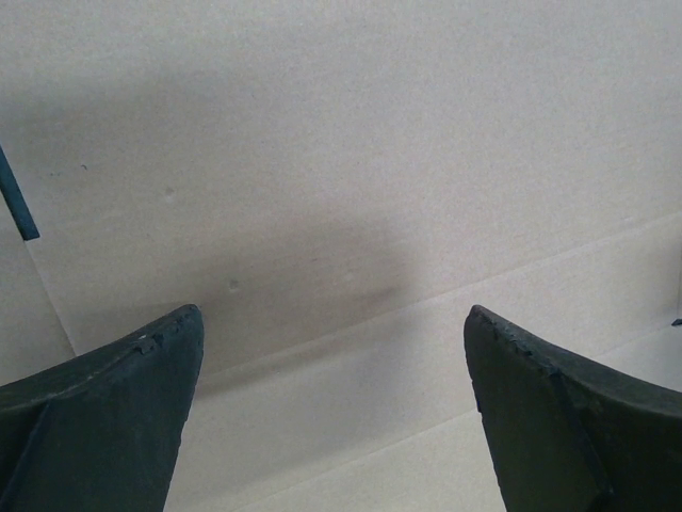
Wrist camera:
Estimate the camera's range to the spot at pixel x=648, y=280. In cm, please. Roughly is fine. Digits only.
22
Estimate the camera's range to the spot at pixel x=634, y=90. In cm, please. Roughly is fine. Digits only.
19
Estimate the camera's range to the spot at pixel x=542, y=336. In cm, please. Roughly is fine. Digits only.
20
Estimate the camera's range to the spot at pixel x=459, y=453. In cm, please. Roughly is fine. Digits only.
21
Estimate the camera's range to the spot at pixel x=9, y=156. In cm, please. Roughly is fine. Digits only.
12
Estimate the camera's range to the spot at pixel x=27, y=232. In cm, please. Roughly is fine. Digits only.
13
